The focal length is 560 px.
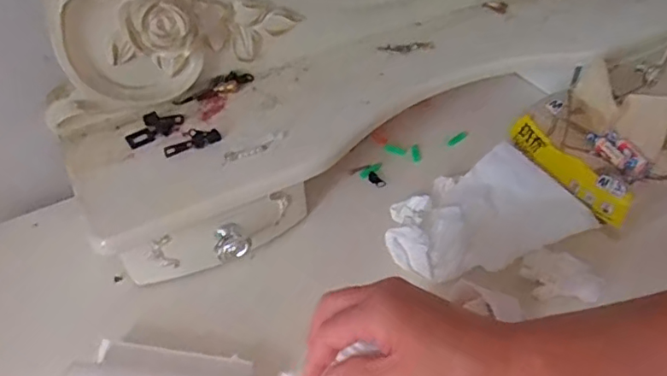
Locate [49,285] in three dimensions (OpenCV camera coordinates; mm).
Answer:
(-259, 90, 524)

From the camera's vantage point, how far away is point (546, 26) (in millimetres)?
680

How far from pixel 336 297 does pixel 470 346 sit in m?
0.084

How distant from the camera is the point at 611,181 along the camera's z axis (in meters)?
0.511

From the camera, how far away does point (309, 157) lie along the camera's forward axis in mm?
503

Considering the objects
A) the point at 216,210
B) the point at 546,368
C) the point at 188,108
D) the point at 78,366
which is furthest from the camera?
the point at 188,108

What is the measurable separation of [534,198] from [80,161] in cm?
42.2

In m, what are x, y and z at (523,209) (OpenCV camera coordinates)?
(0.188, 0.021, 0.538)

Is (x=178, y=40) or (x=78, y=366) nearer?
(x=78, y=366)

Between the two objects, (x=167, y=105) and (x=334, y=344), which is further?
(x=167, y=105)

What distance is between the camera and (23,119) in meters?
0.562

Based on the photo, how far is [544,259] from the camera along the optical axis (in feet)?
1.565

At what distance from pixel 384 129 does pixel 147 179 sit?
269mm

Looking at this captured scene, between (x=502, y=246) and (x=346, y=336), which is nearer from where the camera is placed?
(x=346, y=336)

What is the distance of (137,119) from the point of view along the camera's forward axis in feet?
1.730

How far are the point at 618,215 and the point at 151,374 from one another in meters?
0.430

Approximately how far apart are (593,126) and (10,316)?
0.584 metres

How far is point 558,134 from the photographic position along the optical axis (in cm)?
56.8

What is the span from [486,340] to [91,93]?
40.1 cm

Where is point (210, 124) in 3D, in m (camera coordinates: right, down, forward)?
(-0.113, -0.059, 0.520)

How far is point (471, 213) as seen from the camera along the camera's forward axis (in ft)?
1.756

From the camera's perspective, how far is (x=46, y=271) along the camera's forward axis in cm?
53.7

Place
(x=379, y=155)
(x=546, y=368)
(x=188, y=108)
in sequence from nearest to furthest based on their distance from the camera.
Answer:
(x=546, y=368), (x=188, y=108), (x=379, y=155)
